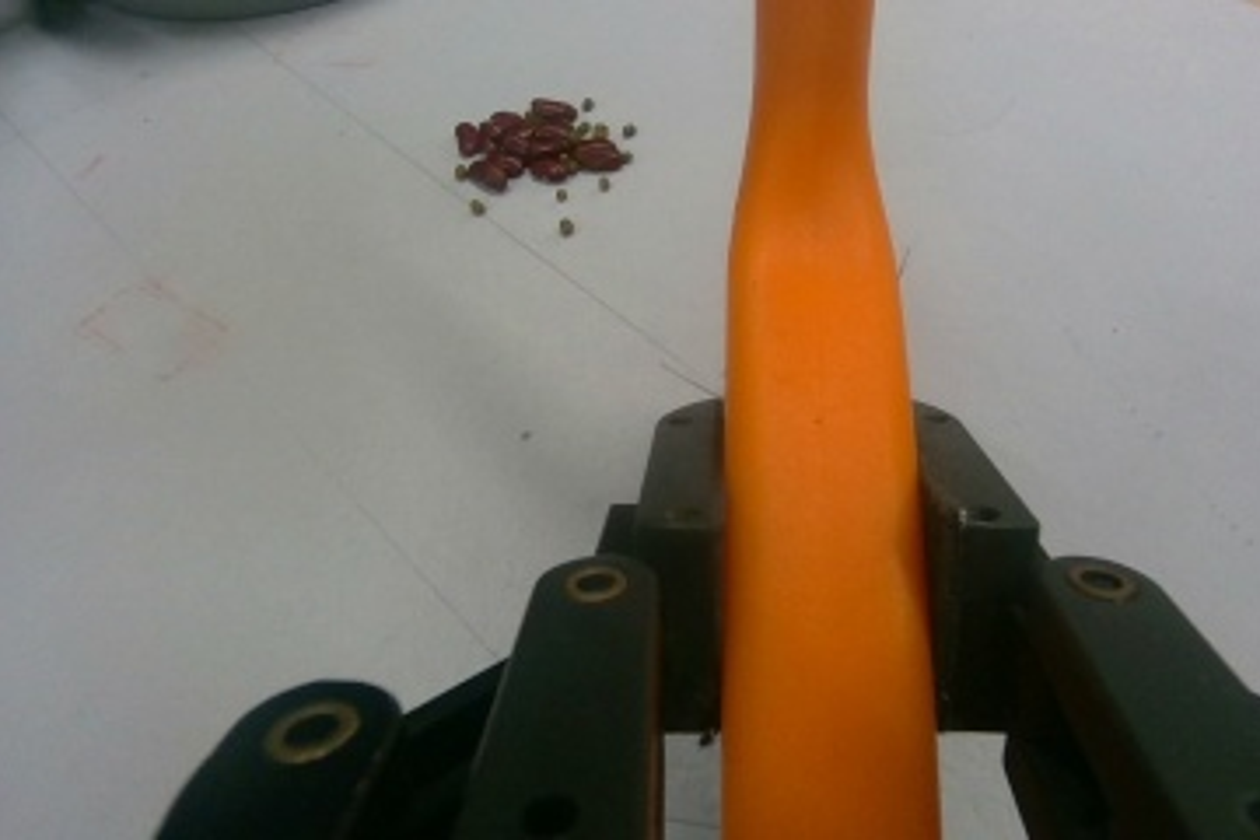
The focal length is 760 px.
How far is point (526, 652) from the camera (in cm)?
6.1
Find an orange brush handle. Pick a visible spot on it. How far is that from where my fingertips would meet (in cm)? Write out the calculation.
Where the fingertips would meet: pixel (794, 463), depth ≈ 11.2 cm
Orange brush handle: pixel (831, 712), depth ≈ 7.4 cm
Forward = object depth - fingertip depth = 7.4 - 11.2 = -3.8 cm
Right of the fingertips ≈ 0.1 cm
Down from the fingertips ≈ 2.2 cm
Total distance = √(forward² + right² + down²) = √((-3.8)² + 0.1² + 2.2²) = 4.4 cm
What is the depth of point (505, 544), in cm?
19.8
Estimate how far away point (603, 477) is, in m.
0.208
